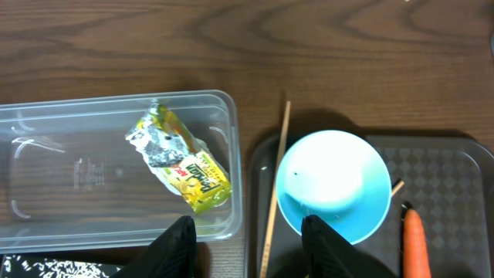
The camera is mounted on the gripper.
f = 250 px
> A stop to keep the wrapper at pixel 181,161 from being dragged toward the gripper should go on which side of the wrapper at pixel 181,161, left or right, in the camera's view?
Right
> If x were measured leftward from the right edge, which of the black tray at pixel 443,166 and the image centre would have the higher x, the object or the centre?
The centre
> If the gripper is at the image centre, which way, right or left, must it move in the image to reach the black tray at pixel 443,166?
Right
